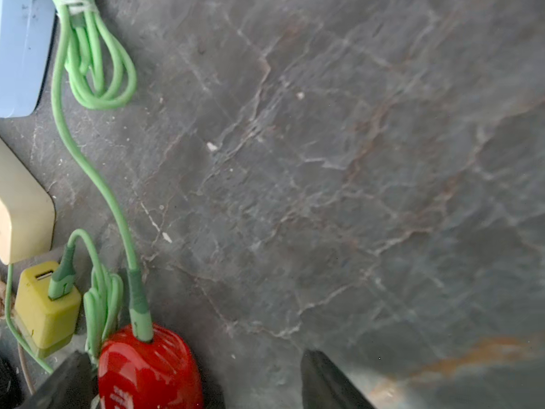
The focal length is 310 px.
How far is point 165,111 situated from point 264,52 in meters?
0.048

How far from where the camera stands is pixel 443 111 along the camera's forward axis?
87mm

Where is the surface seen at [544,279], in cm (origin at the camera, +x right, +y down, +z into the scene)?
(5.9, 1.5, 8.8)

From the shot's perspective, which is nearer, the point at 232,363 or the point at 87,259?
the point at 232,363

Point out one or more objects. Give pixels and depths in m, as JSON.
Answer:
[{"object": "beige power strip", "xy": [4, 193], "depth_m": 0.161}]

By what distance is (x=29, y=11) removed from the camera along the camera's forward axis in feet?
0.406

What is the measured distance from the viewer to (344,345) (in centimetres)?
11.3

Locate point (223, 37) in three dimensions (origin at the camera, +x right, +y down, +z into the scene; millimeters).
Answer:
(-17, -55, 106)

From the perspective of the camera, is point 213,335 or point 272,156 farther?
point 213,335

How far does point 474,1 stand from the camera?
0.263 ft

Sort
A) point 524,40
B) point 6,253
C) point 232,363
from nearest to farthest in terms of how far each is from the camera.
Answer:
point 524,40, point 232,363, point 6,253

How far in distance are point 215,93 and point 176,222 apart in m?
0.056

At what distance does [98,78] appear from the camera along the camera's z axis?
116 millimetres

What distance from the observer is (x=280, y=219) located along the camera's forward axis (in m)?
0.112

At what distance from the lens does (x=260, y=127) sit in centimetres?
10.8

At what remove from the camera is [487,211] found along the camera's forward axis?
0.089 metres

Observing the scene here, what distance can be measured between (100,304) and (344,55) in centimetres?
14.6

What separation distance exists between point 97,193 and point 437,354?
157mm
